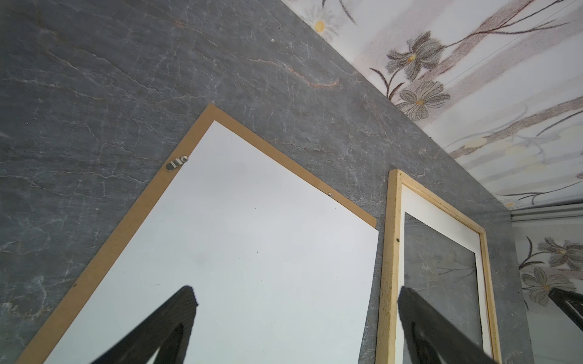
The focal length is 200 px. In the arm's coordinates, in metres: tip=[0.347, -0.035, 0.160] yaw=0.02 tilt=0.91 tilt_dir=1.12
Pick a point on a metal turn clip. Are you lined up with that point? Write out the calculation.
Metal turn clip: at (176, 163)
Spot straight below the gripper: (226, 271)
Offset right in the image ≈ -0.063 m
Offset up in the image ≈ 0.102 m
Image right, in the arm's axes = (cos(yaw), sin(yaw)) = (cos(0.02), sin(0.02)) = (1.000, 0.020)
Image up, in the arm's axes = (-sin(yaw), cos(yaw)) = (-0.020, 1.000)
Move = offset right × image right + offset up × image up = -0.063 × (1.000, 0.020) + 0.102 × (-0.020, 1.000) = (-0.065, 0.101) m
New position = tip + move = (0.347, -0.035) + (-0.065, 0.101) = (0.282, 0.066) m
Length of the move = √((-0.065)² + 0.101²) = 0.120 m
Lined up (within 0.02 m)? 0.120 ≥ 0.02, so no
